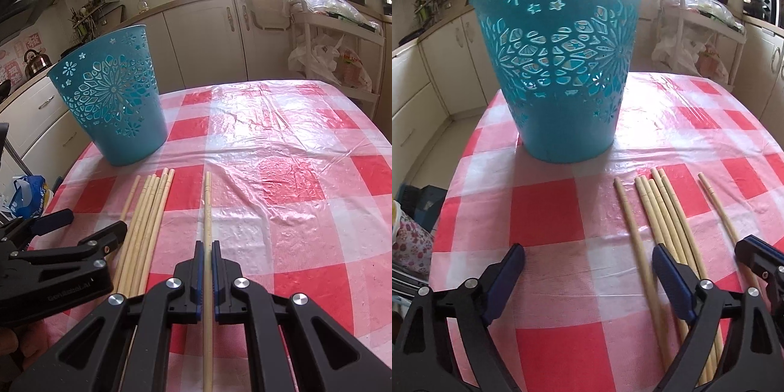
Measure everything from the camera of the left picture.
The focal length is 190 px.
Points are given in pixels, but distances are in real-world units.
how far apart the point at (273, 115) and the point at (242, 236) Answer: Close to 0.188 metres.
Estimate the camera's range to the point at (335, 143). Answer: The point at (335, 143) sits about 0.168 metres away.
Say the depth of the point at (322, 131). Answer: That's 0.184 metres.
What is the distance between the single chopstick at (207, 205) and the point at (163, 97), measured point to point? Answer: approx 0.324 metres
